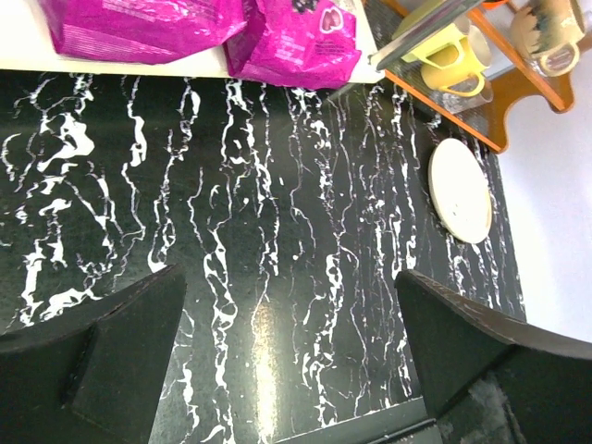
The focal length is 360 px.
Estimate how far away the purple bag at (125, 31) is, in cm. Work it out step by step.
Actual size: about 12.9 cm
Edges: (51, 31), (238, 31)
Apparent size = 238 - 51 = 187 px
Depth = focal length * actual size / apparent size = 360 * 12.9 / 187 = 24.8 cm
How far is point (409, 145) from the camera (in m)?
0.636
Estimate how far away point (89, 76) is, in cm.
33.2
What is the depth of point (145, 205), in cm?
34.0
